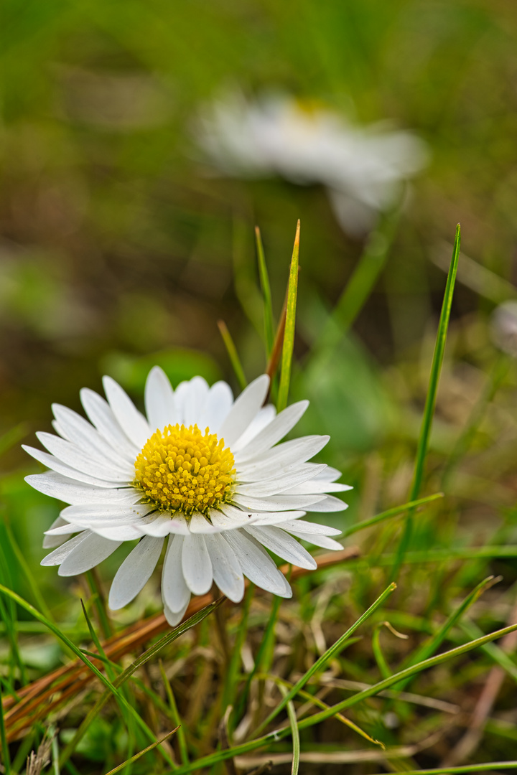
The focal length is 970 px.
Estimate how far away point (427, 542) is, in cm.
10.1
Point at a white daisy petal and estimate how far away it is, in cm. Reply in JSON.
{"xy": [79, 490], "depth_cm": 7.4}
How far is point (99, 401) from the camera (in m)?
0.082
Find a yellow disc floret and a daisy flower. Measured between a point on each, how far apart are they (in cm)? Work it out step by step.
Yellow disc floret: at (185, 470), depth ≈ 7.5 cm
Daisy flower: at (184, 490), depth ≈ 7.4 cm
Gap across the image ≈ 0.2 cm
Depth gap = 7.5 - 7.4 = 0.1 cm
Distance = √(gap across the image² + depth gap²) = √(0.2² + 0.1²) = 0.2 cm
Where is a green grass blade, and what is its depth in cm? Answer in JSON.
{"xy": [431, 400], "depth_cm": 7.9}
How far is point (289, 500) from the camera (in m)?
0.073
